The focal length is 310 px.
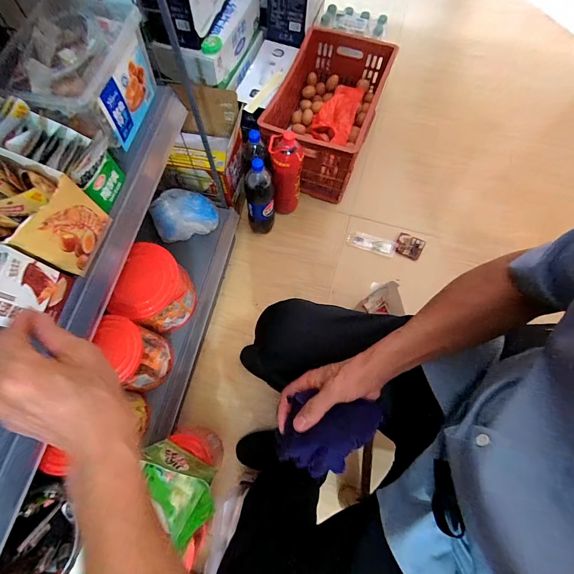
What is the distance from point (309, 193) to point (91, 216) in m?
0.807

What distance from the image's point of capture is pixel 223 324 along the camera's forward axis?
36.66 inches

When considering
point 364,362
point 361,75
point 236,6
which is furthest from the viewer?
point 361,75

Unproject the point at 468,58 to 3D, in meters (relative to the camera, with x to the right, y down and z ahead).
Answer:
(0.663, -0.845, 1.178)

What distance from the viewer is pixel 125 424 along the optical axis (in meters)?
0.221

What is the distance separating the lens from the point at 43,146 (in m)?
0.387

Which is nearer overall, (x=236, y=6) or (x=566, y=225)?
(x=236, y=6)

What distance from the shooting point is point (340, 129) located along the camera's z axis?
105.4 centimetres

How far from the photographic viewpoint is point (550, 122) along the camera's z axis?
1.125 meters

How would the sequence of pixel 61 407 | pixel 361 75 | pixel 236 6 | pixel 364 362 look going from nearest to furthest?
1. pixel 61 407
2. pixel 364 362
3. pixel 236 6
4. pixel 361 75

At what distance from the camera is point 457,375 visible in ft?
1.398

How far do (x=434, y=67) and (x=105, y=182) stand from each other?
1.281 m

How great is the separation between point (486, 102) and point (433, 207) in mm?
439

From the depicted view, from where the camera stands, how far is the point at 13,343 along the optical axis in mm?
211

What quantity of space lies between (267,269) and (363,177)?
1.616 feet

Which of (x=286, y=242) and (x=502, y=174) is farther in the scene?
(x=502, y=174)

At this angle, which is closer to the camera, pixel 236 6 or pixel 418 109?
pixel 236 6

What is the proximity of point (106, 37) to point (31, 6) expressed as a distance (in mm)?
136

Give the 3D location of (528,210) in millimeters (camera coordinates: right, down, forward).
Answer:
(827, -267, 1132)

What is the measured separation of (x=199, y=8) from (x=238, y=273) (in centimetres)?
69.9

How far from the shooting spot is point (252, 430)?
821 millimetres

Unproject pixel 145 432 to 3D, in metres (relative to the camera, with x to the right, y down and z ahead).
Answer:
(-0.310, 0.317, 0.654)

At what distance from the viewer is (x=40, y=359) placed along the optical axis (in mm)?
207
